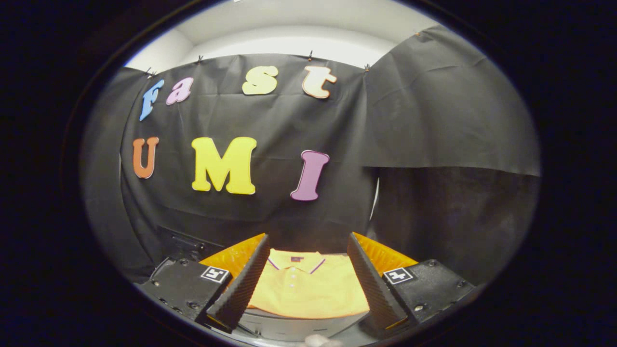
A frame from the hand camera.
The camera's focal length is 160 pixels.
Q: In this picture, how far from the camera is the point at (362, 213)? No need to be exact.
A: 75 centimeters.
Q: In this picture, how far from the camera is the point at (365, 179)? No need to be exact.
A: 76 centimeters.
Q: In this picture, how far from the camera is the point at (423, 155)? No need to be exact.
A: 40 centimeters.
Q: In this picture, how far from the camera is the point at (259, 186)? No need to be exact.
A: 72 centimeters.
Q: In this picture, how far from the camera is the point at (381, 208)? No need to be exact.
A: 71 centimeters.
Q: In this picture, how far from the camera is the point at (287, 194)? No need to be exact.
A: 75 centimeters.
